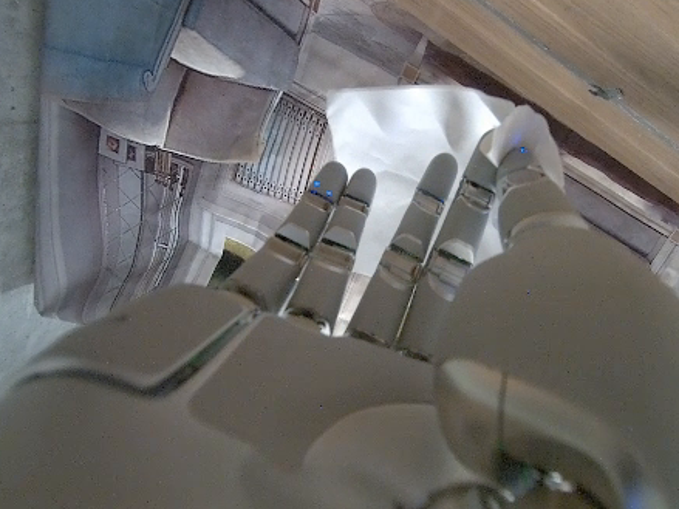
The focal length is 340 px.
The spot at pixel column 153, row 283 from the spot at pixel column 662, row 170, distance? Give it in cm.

98.1

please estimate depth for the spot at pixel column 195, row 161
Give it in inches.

29.3

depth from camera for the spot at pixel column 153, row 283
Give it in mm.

850

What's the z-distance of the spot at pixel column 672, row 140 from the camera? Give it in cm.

30.3

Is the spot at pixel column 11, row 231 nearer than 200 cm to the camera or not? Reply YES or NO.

YES

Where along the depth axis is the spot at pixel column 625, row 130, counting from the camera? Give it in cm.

37.2

